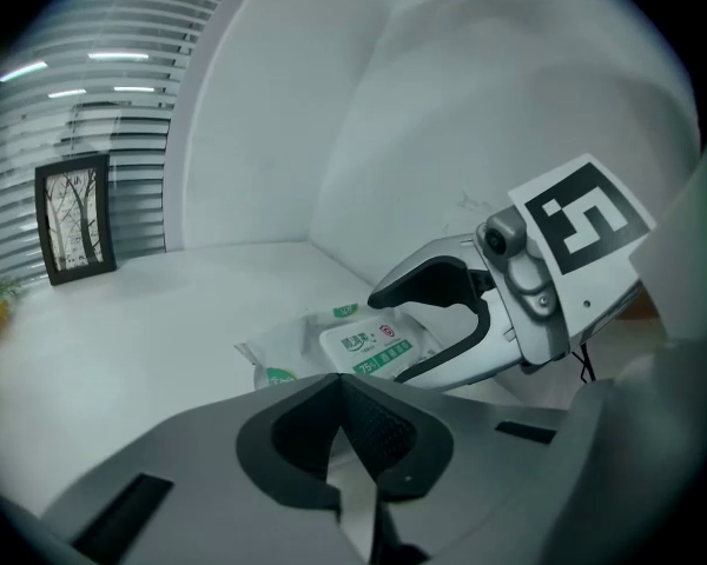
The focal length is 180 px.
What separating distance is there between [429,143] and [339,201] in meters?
0.23

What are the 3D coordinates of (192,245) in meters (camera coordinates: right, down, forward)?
(-0.290, -0.069, 0.251)

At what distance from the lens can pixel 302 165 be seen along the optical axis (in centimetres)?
33.6

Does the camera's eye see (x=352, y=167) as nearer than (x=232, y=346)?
No

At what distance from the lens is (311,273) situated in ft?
1.05

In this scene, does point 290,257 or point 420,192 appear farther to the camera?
point 290,257

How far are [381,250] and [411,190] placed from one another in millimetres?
129

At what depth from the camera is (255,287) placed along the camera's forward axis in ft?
0.76

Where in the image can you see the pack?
(363, 344)

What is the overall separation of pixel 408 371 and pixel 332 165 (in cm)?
44.7

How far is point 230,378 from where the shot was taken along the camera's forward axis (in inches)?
4.78

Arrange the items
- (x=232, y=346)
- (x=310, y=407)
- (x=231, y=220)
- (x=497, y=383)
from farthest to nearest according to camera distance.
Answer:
1. (x=231, y=220)
2. (x=497, y=383)
3. (x=232, y=346)
4. (x=310, y=407)

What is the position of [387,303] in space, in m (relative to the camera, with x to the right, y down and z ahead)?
(0.034, 0.021, 0.178)

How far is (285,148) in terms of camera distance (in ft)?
0.94

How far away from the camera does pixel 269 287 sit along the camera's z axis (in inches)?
9.59

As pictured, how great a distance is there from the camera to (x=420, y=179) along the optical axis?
28.0 centimetres

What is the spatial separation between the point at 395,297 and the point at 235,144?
34.4cm

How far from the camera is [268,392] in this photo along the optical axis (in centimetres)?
7.6
